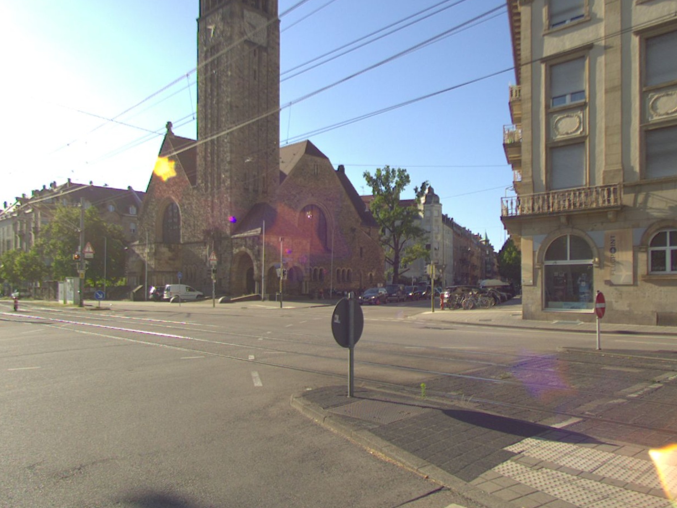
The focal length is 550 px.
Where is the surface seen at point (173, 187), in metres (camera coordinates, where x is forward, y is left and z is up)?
(69.99, 20.75, 8.06)

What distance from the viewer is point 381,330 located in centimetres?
2131

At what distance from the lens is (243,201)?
62.7 meters

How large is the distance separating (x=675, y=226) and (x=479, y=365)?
1485 cm

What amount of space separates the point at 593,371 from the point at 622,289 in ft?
47.0

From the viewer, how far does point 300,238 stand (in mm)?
61634

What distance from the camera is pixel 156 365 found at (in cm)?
1066

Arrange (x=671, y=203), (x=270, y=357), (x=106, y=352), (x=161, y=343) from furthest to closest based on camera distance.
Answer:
(x=671, y=203), (x=161, y=343), (x=106, y=352), (x=270, y=357)

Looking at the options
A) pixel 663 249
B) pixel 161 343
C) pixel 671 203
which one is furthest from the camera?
pixel 663 249

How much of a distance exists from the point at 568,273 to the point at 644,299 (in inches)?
321

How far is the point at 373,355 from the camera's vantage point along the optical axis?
12.1m

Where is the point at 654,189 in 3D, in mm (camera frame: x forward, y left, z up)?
(21675, -12382, 2459)

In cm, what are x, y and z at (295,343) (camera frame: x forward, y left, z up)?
(1503, 118, -238)

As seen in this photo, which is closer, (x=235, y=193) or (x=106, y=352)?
(x=106, y=352)

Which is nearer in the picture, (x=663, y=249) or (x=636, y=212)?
(x=636, y=212)

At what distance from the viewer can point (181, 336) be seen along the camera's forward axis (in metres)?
16.9

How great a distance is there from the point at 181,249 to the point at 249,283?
1072 centimetres

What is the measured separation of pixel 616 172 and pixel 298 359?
17.4m

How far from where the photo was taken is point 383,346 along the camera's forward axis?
14324mm

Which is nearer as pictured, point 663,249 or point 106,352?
point 106,352

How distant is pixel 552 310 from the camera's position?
81.0 feet

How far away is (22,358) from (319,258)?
61664mm

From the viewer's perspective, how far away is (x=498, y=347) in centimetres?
1445
